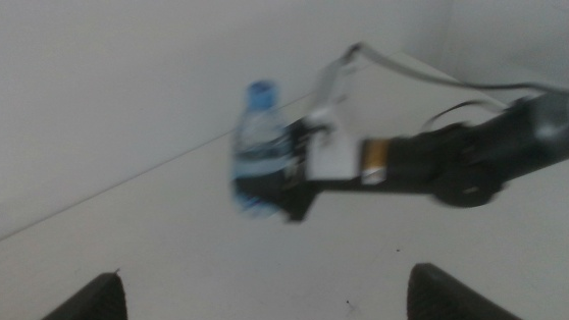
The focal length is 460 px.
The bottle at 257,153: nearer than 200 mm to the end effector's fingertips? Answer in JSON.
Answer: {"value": false}
